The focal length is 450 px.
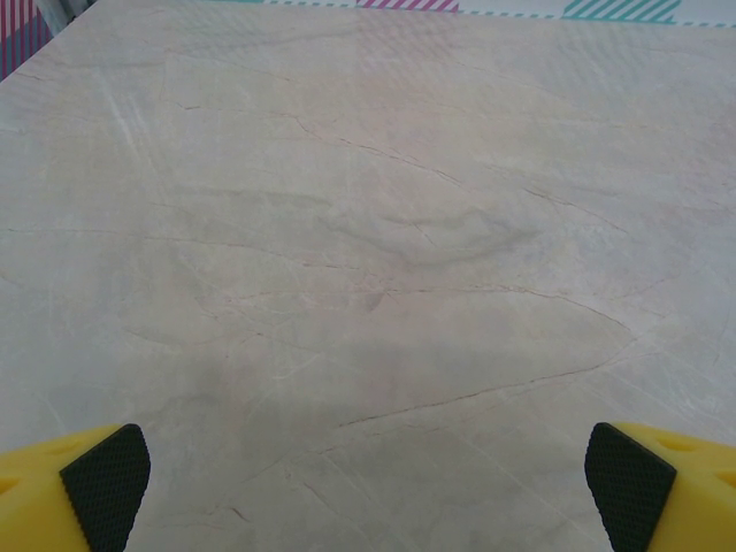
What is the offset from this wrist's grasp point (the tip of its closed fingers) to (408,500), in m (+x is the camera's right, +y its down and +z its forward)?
(0.014, 0.033, 0.044)

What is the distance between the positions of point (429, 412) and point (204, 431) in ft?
0.250

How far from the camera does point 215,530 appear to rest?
5.20 inches

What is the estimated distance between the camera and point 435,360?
0.166 meters

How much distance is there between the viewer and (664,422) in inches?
5.99

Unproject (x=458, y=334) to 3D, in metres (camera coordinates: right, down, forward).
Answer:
(0.037, 0.022, 0.173)

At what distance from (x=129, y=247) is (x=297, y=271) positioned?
0.078 m

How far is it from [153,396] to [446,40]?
0.982 feet

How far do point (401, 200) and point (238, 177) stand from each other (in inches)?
3.30

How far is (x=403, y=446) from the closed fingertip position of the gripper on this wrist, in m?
0.060

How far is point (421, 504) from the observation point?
0.449 feet

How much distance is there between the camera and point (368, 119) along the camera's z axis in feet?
0.857

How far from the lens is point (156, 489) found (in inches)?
5.47

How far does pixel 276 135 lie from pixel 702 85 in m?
0.266

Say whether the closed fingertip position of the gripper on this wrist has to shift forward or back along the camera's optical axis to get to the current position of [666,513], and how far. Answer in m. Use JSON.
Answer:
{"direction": "back", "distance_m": 0.023}

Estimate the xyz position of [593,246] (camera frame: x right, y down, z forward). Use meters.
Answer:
(0.104, -0.014, 0.201)

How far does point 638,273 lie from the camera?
19.2 cm

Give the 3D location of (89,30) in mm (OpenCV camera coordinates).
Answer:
(-203, -184, 332)

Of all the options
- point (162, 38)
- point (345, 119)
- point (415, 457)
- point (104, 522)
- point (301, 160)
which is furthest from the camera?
point (162, 38)

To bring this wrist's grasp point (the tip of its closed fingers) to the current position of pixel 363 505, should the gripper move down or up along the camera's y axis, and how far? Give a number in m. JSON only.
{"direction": "down", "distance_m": 0.034}

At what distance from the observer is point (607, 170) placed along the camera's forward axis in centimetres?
23.3

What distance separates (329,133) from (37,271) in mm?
156

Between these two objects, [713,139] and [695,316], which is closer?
[695,316]

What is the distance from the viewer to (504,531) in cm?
13.2

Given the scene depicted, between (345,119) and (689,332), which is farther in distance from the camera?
(345,119)

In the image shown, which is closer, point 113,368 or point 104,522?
point 104,522

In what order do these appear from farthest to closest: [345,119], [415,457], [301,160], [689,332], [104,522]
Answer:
[345,119], [301,160], [689,332], [415,457], [104,522]
